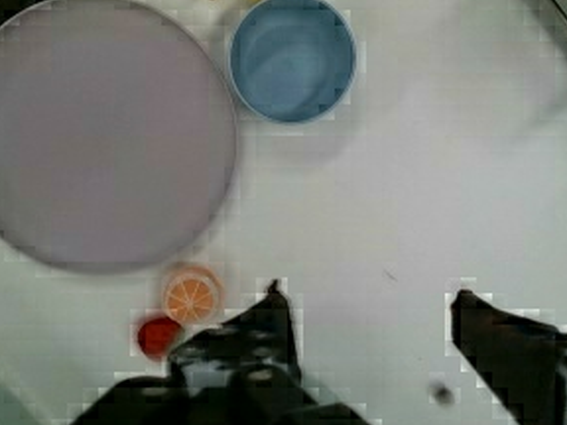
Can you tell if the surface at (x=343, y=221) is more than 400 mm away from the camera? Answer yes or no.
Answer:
yes
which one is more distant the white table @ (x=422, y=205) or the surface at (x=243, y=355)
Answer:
the white table @ (x=422, y=205)
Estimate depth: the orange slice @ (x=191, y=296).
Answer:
512 mm
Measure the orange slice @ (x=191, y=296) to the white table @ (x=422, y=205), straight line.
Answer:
213 mm
